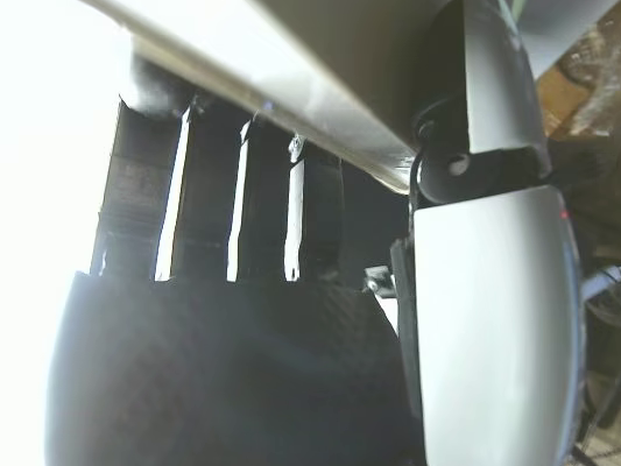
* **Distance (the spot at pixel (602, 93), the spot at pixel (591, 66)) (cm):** 6.5
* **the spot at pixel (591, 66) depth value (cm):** 82.2
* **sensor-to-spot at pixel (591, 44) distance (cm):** 77.8
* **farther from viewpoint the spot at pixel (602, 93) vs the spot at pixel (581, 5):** spot at pixel (602, 93)
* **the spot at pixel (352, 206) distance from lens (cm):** 86.6
